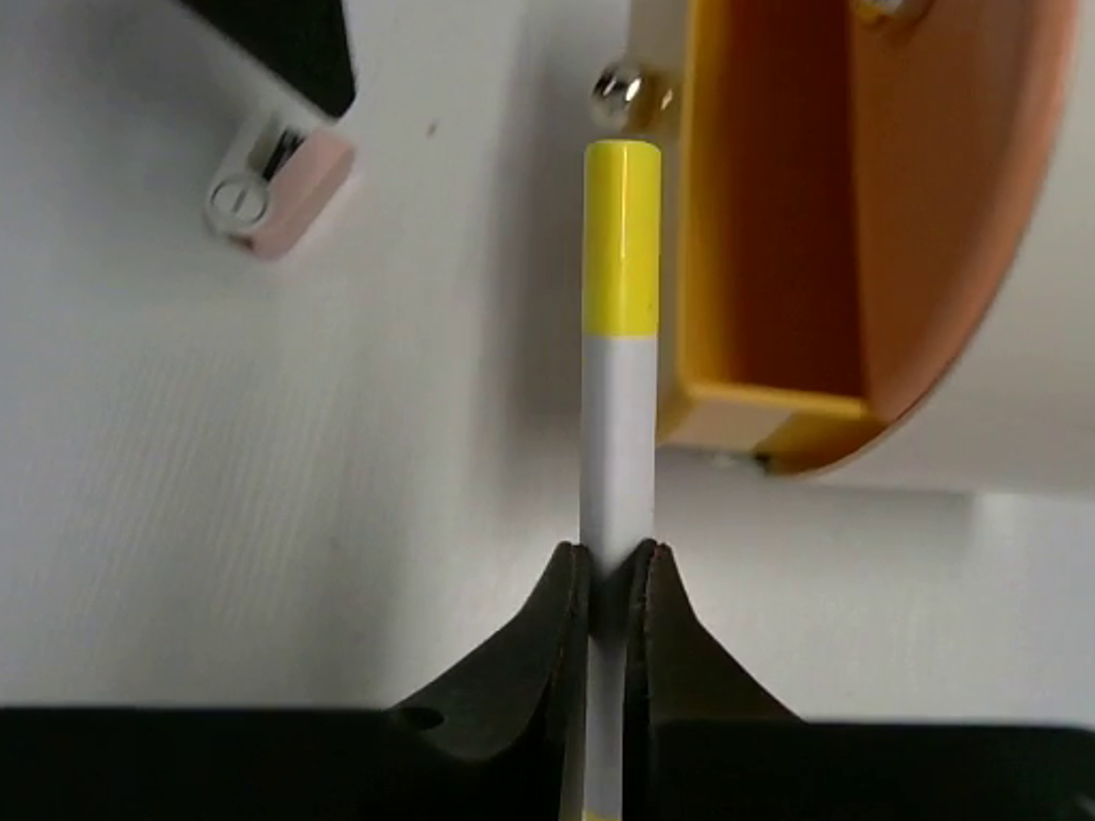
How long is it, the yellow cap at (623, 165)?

1.2 inches

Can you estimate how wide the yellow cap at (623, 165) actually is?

0.5 inches

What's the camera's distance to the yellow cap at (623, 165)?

5.1 inches

